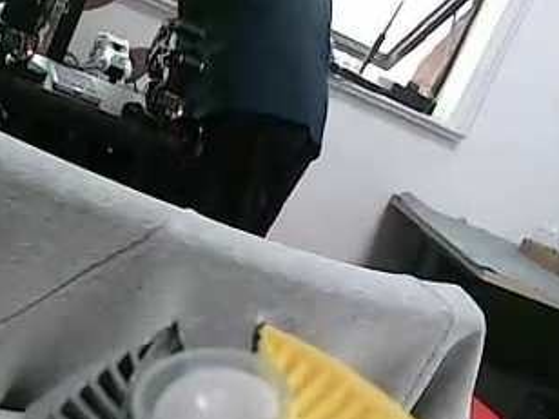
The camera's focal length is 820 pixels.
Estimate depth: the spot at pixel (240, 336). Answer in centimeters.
Close to 57.1 centimeters.

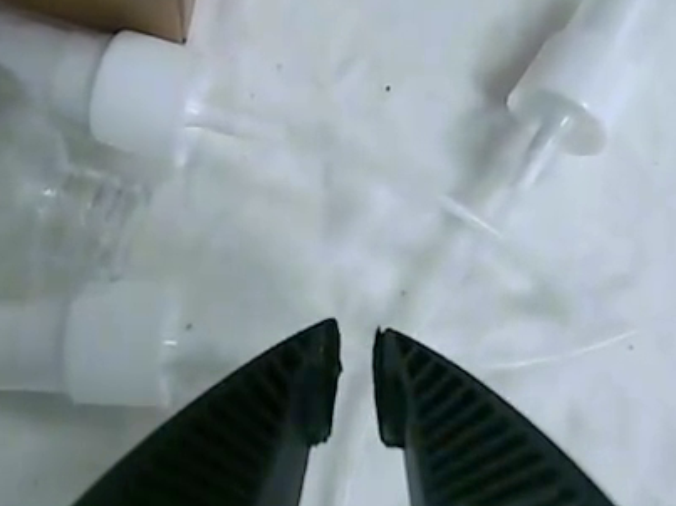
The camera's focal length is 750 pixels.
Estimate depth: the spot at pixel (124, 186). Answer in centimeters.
Close to 15.7 centimeters.

